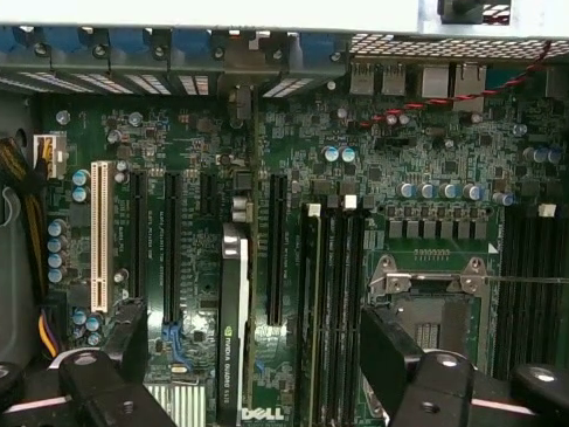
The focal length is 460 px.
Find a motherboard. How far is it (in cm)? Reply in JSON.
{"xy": [305, 238], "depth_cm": 27.0}
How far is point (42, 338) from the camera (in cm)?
24.1
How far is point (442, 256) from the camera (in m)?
0.279
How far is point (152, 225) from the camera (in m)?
0.273
